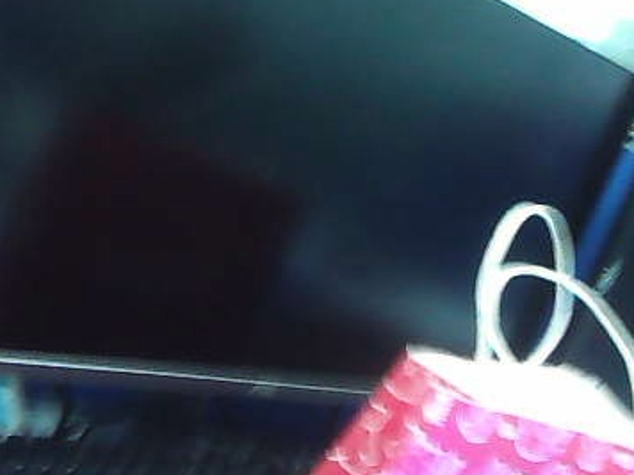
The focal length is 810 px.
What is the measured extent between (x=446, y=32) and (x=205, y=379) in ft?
1.06

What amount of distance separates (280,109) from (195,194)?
85 millimetres

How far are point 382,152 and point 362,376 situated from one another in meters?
0.21

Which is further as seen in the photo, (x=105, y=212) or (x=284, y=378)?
(x=284, y=378)

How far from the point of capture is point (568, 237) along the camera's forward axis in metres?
0.80

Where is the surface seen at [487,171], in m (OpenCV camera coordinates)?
(0.147, -0.057, 0.707)

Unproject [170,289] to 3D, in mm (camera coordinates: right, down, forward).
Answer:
(-103, 36, 565)

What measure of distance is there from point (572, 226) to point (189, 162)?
16.97 inches

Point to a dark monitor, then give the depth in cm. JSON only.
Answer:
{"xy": [219, 161], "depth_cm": 54.8}

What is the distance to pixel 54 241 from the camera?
50.2cm

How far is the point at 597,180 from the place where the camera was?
0.80m

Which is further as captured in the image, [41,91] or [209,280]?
[209,280]

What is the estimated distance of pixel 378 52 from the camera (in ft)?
1.94

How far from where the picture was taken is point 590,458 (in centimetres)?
38.9

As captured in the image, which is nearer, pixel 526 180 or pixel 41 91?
pixel 41 91

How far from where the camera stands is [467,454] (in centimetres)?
36.3

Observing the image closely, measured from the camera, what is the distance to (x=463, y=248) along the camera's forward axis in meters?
0.73

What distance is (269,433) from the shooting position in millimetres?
760
